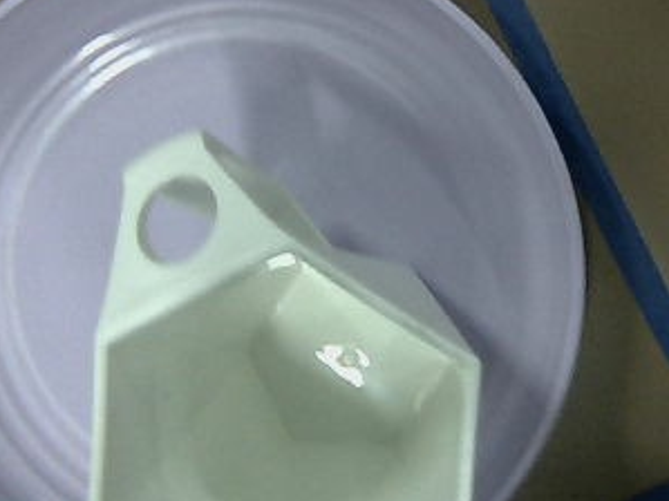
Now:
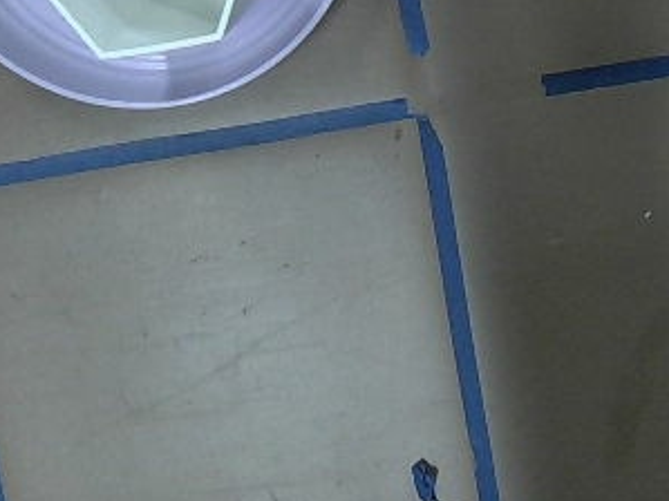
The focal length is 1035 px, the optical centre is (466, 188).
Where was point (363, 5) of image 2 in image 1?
[599, 344]
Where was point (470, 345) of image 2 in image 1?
out of view
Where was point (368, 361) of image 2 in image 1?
out of view
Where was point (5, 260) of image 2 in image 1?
out of view
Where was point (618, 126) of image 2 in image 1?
out of view
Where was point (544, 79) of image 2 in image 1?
out of view
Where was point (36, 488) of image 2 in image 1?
out of view
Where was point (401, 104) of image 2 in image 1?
out of view
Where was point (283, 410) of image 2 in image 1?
out of view
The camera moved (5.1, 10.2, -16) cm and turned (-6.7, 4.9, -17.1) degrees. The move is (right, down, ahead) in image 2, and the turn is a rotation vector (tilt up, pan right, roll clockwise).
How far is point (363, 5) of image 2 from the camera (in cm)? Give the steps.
Same point in image 1: (599, 344)
Lens distortion: small
With the camera's turn undone = (599, 344) rotated by (6.7, -4.9, 17.1) degrees = (477, 241)
Shift in y = 241 - 5 = 236 px
Pixels from centre = 241 - 188 = 53 px
Depth = (focal length * move down - pixels from centre * move ahead) / shift = (1035 * 10.2 - 53 * (-16)) / 236 = (10557 - (-848)) / 236 = 11405 / 236 = 48.3 cm
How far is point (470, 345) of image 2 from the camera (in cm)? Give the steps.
Same point in image 1: out of view, so can't triangulate
Depth by eye ~ 50.4 cm
